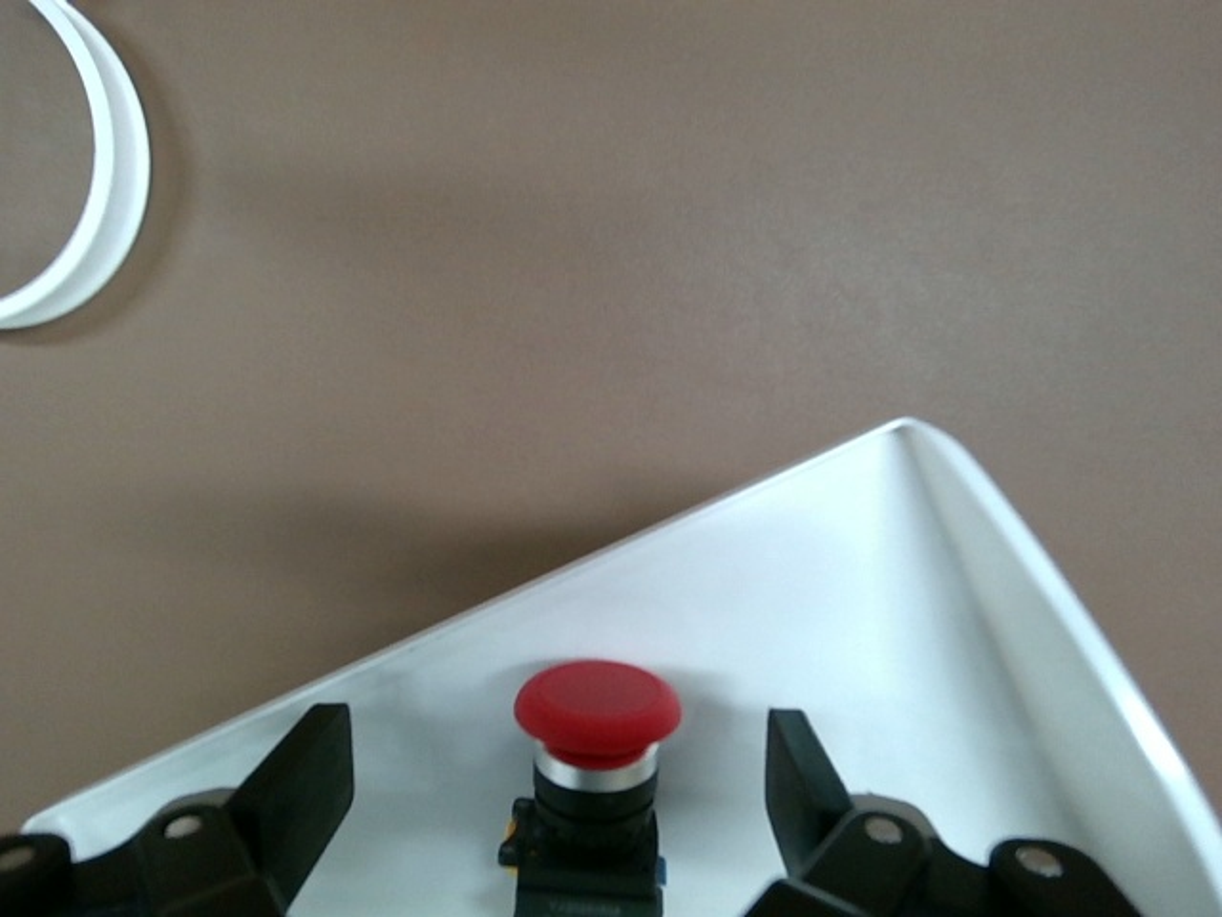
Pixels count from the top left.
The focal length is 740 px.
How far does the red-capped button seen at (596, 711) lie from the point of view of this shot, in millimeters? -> It's 170 millimeters away.
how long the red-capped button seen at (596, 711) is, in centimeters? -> around 3.8 centimeters
